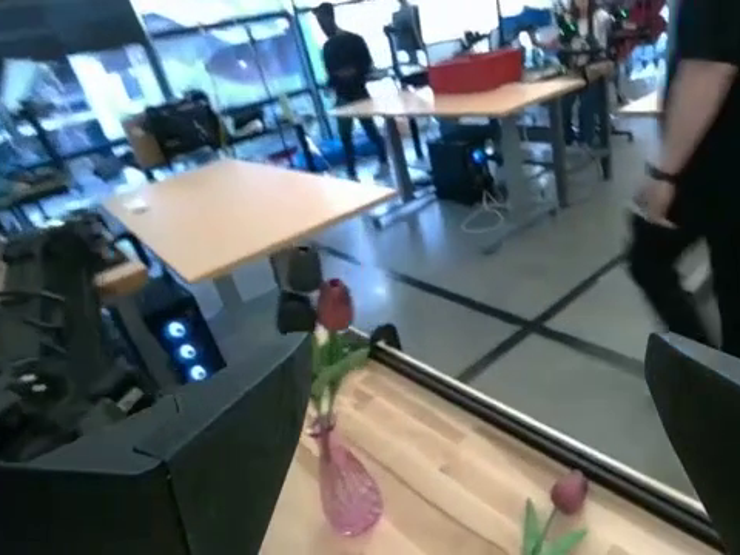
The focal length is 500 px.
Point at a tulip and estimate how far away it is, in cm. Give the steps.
Pixel: (335, 310)
Edges: (335, 279), (335, 330)
Span in the image = 330 - 279 = 51 px
Real span ≈ 4.4 cm
Depth = focal length · real span / span in the image = 500 · 4.4 / 51 = 43.1 cm
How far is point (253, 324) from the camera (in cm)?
254.1
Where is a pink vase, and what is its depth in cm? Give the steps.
Pixel: (349, 487)
Edges: (317, 481), (365, 469)
Span in the image = √((365 - 317)² + (481 - 469)²) = 49 px
Real span ≈ 5.5 cm
Depth = focal length · real span / span in the image = 500 · 5.5 / 49 = 56.1 cm
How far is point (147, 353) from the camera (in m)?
1.714
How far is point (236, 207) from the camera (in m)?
1.935
